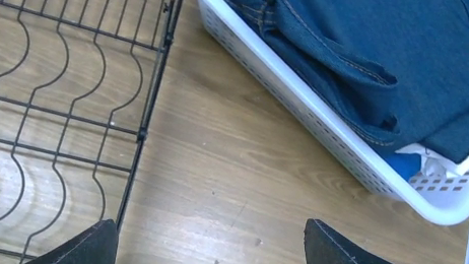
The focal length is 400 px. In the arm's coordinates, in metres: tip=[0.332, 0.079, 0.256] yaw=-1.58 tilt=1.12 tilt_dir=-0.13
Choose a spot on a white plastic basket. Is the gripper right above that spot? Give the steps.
White plastic basket: at (304, 84)
Going straight down, the gripper lands at: (158, 256)
Error right in the image: about 0.107 m
Error up in the image: about 0.135 m
Image right, in the arm's axes = (cos(yaw), sin(yaw)) = (cos(-1.58), sin(-1.58)) = (-0.009, -1.000)
Image up, in the arm's axes = (-sin(yaw), cos(yaw)) = (1.000, -0.009)
Move = error right * image right + error up * image up = 0.107 * (-0.009, -1.000) + 0.135 * (1.000, -0.009) = (0.134, -0.108) m
Target = tip + move = (0.332, 0.079) + (0.134, -0.108) = (0.466, -0.029) m
Length of the move = sqrt(0.134^2 + (-0.108)^2) = 0.172 m
Lined up (within 0.02 m)? 0.172 >= 0.02, so no
